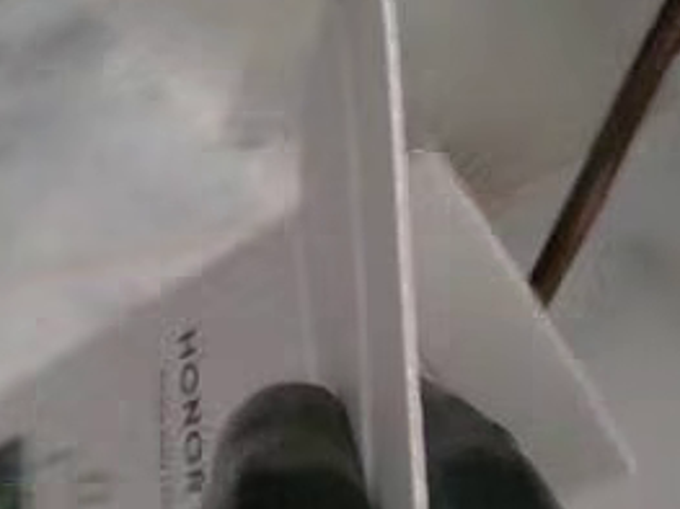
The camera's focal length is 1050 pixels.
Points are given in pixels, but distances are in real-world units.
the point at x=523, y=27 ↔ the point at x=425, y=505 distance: 84.7 centimetres
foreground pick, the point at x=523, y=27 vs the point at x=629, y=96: the point at x=629, y=96
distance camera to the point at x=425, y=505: 6.6 centimetres
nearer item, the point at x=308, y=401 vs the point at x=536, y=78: the point at x=308, y=401
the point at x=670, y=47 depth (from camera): 73.1 centimetres
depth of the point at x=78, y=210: 79.1 centimetres
